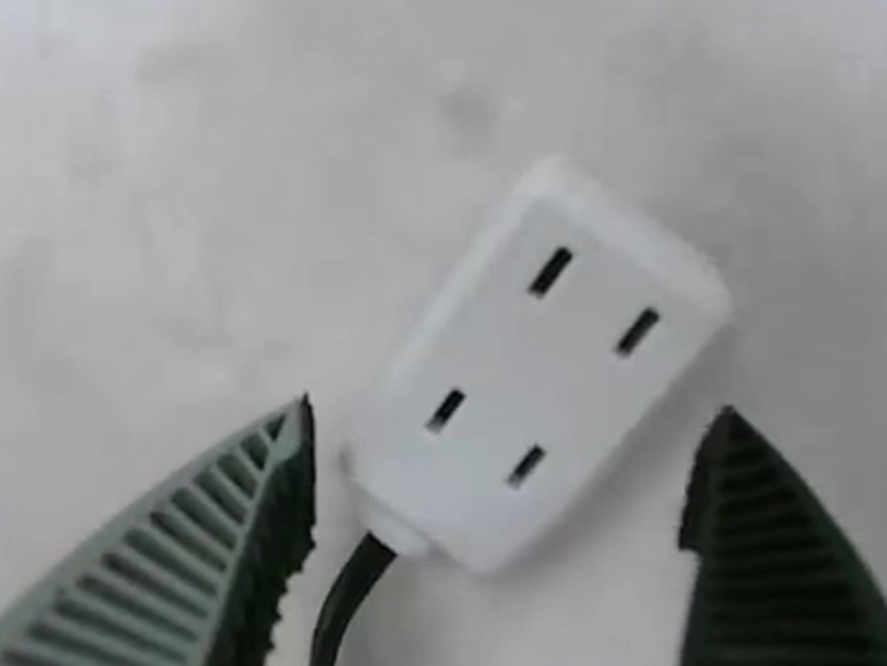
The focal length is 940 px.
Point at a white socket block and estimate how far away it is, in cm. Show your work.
Pixel: (537, 368)
Endpoints: (395, 551), (646, 220)
Apparent size = √((646 - 395)² + (551 - 220)²) = 415 px
Physical size ≈ 6.3 cm
Distance = focal length · physical size / apparent size = 940 · 6.3 / 415 = 14.3 cm
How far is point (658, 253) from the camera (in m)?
0.13
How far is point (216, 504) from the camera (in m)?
0.10
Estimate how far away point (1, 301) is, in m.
0.15
